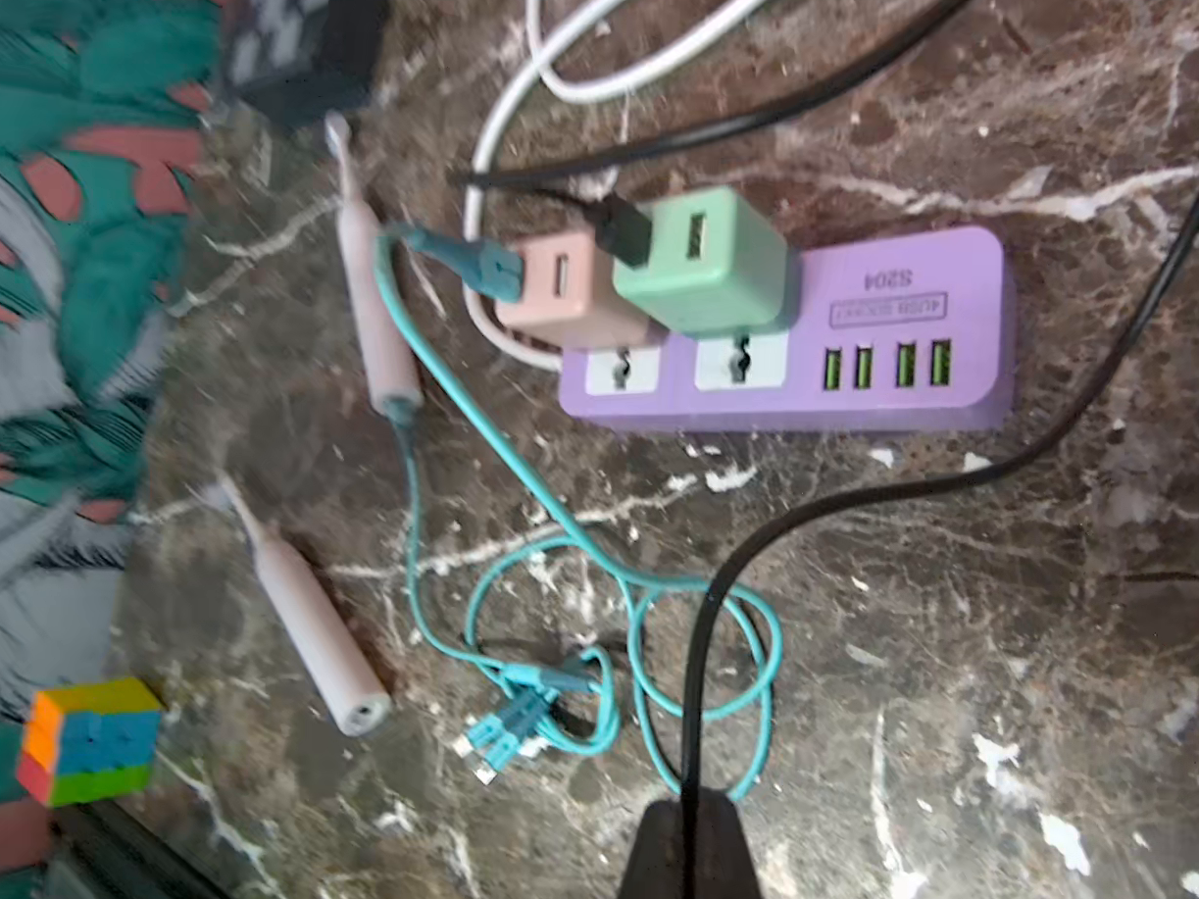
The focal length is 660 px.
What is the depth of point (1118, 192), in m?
0.195
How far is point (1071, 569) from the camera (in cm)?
18.8
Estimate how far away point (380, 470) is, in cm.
36.7
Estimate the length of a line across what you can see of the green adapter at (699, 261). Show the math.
True span ≈ 4.5 cm
Opposite edges: (645, 260), (792, 264)
Apparent span = √((792 - 645)² + (264 - 260)²) = 147 px
